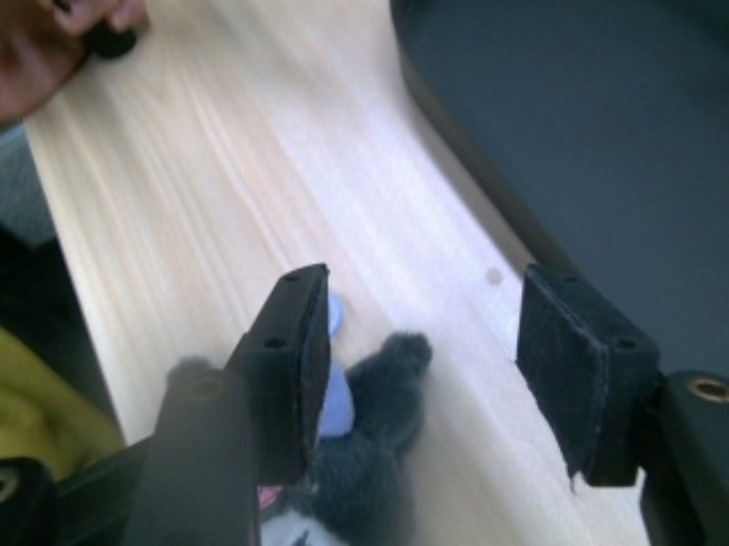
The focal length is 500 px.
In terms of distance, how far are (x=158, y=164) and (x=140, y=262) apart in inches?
1.91

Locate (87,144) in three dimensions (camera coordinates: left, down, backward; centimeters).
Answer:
(13.4, -6.2, -24.3)

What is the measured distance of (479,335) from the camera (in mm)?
179

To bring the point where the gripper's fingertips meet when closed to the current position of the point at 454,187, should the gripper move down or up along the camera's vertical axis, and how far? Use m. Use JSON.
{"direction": "up", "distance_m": 0.041}

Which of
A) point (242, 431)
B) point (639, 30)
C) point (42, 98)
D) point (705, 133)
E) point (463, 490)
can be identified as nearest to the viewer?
point (242, 431)

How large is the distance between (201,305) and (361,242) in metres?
0.070

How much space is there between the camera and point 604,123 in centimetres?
19.6

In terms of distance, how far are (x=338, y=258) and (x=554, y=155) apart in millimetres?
96

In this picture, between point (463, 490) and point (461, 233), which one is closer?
point (463, 490)

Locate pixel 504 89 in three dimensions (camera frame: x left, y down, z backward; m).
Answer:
(-0.061, -0.079, -0.211)

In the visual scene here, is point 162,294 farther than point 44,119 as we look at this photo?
No

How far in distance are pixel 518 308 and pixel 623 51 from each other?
12.3cm

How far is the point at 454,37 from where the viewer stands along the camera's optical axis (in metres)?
0.226

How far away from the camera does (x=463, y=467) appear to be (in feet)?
0.541

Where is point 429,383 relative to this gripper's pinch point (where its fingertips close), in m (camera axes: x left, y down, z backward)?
(-0.010, 0.033, -0.064)

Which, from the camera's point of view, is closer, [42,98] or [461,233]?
[461,233]

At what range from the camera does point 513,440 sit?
165 millimetres

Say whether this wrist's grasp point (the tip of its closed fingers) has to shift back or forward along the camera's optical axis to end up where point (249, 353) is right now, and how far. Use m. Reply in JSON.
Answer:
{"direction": "back", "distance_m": 0.038}

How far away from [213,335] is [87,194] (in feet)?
0.322

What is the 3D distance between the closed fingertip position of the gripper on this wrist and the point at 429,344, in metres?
0.071

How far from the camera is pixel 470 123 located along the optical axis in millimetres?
208

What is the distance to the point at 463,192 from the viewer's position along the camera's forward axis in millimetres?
199

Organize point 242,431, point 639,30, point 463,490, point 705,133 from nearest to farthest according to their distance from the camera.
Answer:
point 242,431 < point 463,490 < point 705,133 < point 639,30

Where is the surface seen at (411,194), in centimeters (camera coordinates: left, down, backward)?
(-1.9, -3.2, -20.3)

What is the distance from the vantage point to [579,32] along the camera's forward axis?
214 millimetres

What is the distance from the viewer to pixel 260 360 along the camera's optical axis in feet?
0.239

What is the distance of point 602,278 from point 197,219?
16.6 cm
